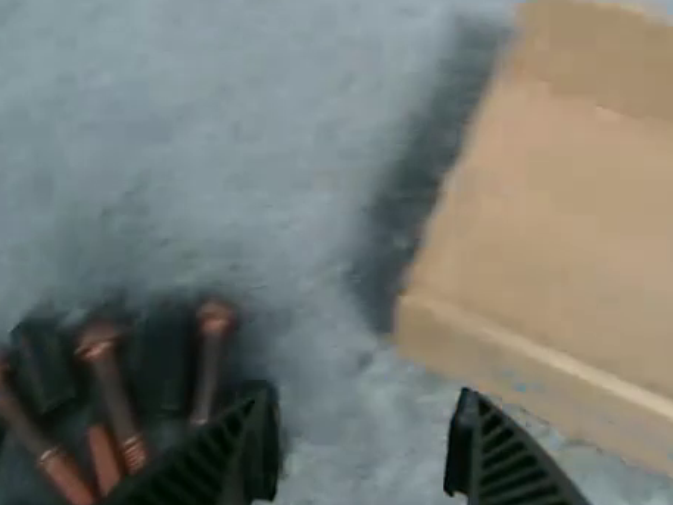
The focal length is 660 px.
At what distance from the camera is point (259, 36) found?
0.316 m

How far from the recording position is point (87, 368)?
23.4 centimetres

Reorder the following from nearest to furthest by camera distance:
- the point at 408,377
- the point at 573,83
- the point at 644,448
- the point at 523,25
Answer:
1. the point at 644,448
2. the point at 408,377
3. the point at 523,25
4. the point at 573,83

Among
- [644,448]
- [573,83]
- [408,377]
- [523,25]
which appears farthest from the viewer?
[573,83]

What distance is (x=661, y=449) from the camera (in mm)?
203

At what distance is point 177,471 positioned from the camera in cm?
9.9

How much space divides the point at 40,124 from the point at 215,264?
0.348ft

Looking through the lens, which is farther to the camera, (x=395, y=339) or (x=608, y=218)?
(x=608, y=218)

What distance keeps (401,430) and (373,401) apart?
0.014 metres

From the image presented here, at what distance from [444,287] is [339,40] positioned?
0.439 feet

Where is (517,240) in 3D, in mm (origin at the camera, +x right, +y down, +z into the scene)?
(71, -5, 262)

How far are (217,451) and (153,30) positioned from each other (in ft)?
0.852

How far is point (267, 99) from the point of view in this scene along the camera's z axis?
298 millimetres

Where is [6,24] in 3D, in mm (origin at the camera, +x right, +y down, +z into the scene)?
(-156, -108, 320)

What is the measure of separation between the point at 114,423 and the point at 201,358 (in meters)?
0.036

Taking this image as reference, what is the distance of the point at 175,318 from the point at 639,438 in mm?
159

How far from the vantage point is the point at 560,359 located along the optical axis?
18.9 centimetres

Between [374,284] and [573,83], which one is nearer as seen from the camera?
[374,284]

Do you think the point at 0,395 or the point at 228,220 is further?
the point at 228,220

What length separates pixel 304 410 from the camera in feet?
0.760

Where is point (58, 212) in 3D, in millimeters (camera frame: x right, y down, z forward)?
(-113, -16, 270)

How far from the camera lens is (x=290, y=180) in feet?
0.911

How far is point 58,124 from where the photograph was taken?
0.956ft
